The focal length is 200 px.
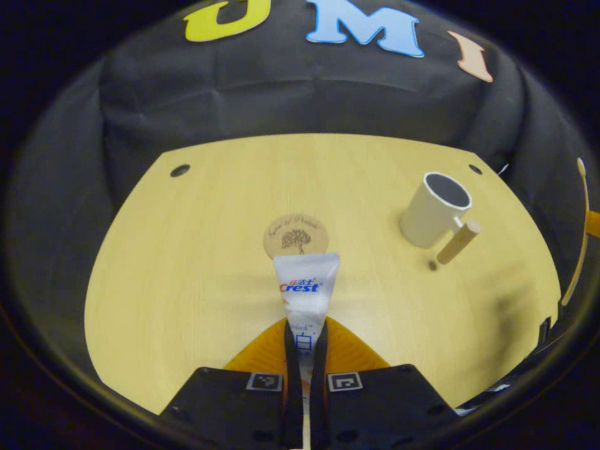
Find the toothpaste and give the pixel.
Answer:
(306, 284)

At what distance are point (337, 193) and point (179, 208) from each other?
305 millimetres

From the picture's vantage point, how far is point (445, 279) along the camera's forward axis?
0.23 m

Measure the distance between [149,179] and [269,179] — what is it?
367 millimetres

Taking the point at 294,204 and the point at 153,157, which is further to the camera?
the point at 153,157

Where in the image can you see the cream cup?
[434, 209]

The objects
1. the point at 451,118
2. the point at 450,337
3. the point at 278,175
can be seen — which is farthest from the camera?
the point at 451,118

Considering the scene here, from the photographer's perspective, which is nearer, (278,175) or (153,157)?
(278,175)

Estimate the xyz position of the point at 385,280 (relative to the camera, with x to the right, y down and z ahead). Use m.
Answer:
(0.112, 0.083, 0.237)

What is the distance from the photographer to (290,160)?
0.43 meters

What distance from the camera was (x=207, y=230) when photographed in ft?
1.00

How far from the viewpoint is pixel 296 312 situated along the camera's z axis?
4.08 inches

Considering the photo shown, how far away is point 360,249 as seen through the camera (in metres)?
0.27

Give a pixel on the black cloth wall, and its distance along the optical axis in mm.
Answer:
(294,100), 544 mm

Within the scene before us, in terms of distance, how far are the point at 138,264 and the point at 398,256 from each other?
0.42 meters

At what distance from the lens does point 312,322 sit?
10.1 centimetres

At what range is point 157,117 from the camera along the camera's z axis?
0.51 metres

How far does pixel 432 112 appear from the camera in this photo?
0.53 m

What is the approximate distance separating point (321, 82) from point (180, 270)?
69.3 centimetres

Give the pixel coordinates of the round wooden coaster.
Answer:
(295,236)

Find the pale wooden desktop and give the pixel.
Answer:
(206, 300)

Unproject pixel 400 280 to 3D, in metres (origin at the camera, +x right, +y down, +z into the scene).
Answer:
(0.135, 0.084, 0.235)
